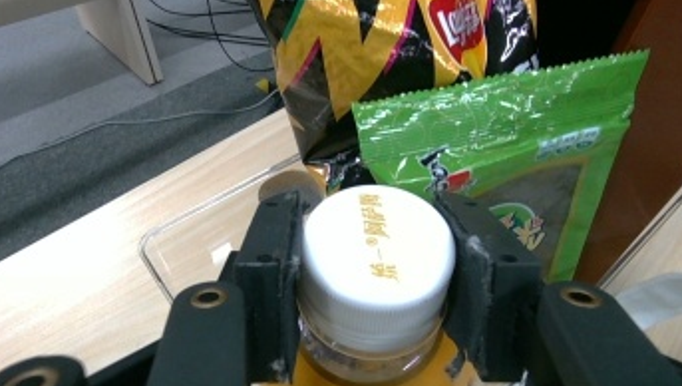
Operator: What's the distance to the white cap at 378,249 from the camera position?
Robot: 8.0 centimetres.
Operator: When you look at this picture and think about how far things are from the camera, which would you say is nearer, the point at 651,301 or the orange juice bottle at 372,353?
Robot: The orange juice bottle at 372,353.
Operator: What distance is the point at 273,223 from the camera at?
Robot: 8.8 centimetres.
Operator: which is nearer, the point at 40,66 or the point at 346,156
Robot: The point at 346,156.
Operator: closer one? the point at 66,243 / the point at 414,383
Robot: The point at 414,383.
Operator: What's the depth to the point at 287,172?
Robot: 34.6 centimetres.
Operator: How far is the orange juice bottle at 372,353 located from the white cap at 378,249?
Robot: 1.9 centimetres.
